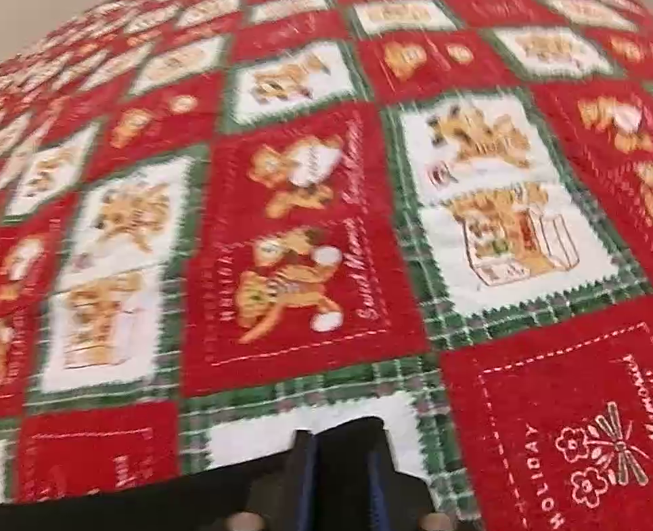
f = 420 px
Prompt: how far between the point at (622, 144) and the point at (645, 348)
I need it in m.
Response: 0.128 m

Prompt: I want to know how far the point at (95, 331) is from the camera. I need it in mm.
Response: The camera is 179 mm from the point at (95, 331).

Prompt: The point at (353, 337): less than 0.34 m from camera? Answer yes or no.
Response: Yes.

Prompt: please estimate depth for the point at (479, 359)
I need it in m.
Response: Estimated at 0.135 m.

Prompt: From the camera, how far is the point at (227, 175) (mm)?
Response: It's 221 mm away.

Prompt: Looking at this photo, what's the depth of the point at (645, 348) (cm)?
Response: Looks like 11.9 cm.

